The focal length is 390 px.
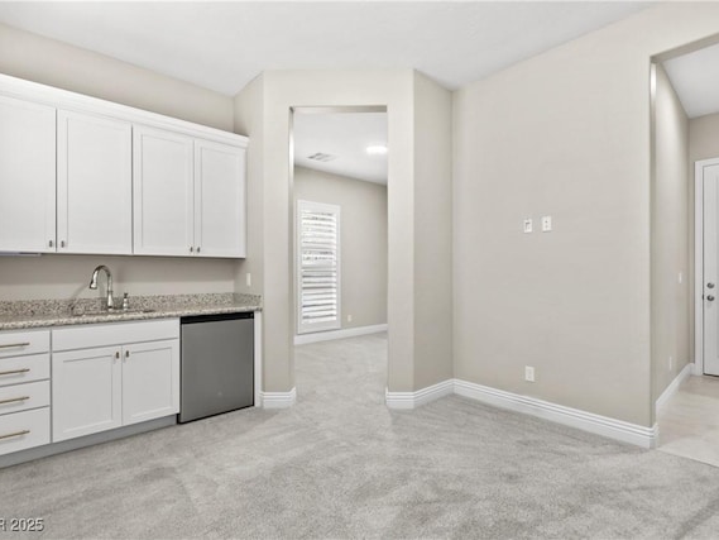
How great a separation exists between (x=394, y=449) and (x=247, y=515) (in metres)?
1.00

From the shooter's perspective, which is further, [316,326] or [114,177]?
[316,326]

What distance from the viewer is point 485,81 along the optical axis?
345 centimetres

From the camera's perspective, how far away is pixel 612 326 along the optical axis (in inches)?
106

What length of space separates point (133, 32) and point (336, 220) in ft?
13.7

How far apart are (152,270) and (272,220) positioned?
1112mm

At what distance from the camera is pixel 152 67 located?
3422mm

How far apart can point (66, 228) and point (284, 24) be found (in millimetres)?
2077

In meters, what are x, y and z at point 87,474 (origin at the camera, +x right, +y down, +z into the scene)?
(-1.55, 1.17, 2.33)

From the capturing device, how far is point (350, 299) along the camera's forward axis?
701 cm

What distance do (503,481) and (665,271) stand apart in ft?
8.12

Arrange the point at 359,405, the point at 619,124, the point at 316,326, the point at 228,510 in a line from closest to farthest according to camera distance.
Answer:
1. the point at 228,510
2. the point at 619,124
3. the point at 359,405
4. the point at 316,326

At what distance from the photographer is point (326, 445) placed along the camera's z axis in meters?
2.64

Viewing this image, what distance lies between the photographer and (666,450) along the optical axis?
246 cm

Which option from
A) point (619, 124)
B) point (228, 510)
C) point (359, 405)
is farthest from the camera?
point (359, 405)

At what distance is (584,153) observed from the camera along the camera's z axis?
2.82 meters

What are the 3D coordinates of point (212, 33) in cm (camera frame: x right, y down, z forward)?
(-106, -171, 291)

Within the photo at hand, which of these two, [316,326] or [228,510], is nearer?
[228,510]

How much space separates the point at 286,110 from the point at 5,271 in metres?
2.33

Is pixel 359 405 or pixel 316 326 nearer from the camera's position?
pixel 359 405

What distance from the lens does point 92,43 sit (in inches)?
121

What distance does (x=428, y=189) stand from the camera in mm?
3474

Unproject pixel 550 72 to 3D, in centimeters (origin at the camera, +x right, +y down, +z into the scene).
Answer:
(149, -154, 301)
